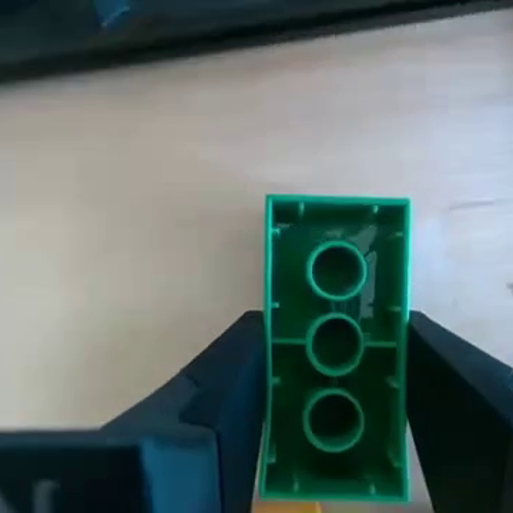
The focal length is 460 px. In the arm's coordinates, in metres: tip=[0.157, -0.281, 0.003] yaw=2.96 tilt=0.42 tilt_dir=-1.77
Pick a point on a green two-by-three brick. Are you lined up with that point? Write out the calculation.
Green two-by-three brick: pixel (335, 349)
Going straight down, the gripper lands at: (331, 330)
Gap right in the image ≈ 0.000 m
Gap up in the image ≈ -0.003 m
Image right, in the arm's axes = (cos(yaw), sin(yaw)) = (cos(2.96), sin(2.96)) = (-0.984, 0.181)
Image up, in the arm's axes = (-sin(yaw), cos(yaw)) = (-0.181, -0.984)
Move = gap right · image right + gap up · image up = 0.000 · (-0.984, 0.181) + (-0.003) · (-0.181, -0.984) = (0.001, 0.003) m
Goal = tip + move = (0.157, -0.281) + (0.001, 0.003) = (0.158, -0.278) m
Length of the move = √(0.001² + 0.003²) = 0.003 m
Lined up (within 0.02 m)? 0.003 < 0.02, so yes
